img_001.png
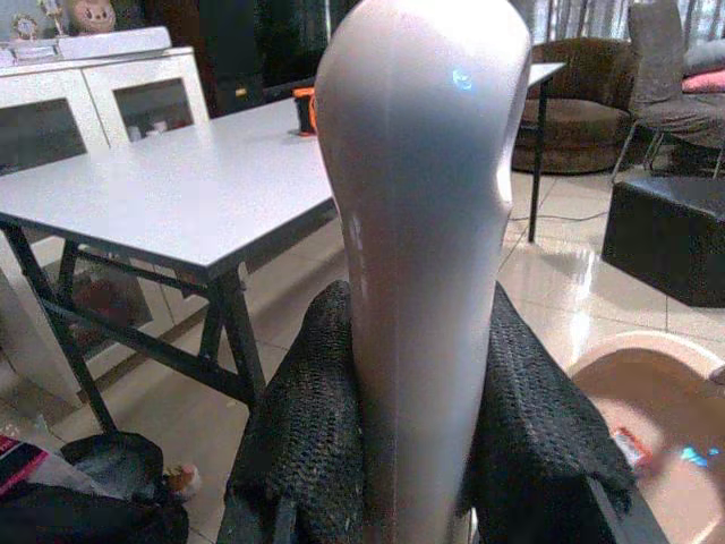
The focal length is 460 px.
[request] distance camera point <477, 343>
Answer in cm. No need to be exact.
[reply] about 6 centimeters
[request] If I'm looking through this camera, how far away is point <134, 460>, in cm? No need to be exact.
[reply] about 83 centimeters
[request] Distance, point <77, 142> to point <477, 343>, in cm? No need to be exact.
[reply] about 131 centimeters
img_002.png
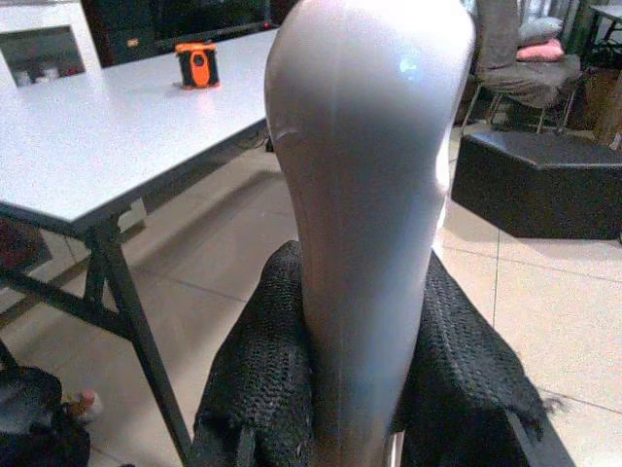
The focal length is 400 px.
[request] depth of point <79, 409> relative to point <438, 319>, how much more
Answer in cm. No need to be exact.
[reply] about 77 centimeters
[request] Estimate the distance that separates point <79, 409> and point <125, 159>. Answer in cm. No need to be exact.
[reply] about 63 centimeters
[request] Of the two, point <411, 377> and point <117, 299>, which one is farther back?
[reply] point <117, 299>
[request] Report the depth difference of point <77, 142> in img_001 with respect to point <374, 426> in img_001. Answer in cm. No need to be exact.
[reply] about 105 centimeters
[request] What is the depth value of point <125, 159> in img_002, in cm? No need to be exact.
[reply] about 48 centimeters
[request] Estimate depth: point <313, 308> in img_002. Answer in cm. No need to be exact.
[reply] about 6 centimeters
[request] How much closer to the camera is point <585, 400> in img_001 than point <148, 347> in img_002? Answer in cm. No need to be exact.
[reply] 49 centimeters
